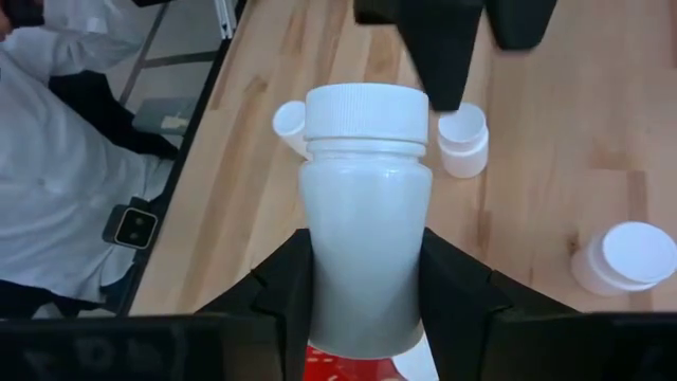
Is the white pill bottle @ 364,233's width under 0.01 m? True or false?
false
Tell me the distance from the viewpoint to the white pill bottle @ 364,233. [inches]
3.3 in
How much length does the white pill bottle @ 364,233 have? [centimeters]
6.9 cm
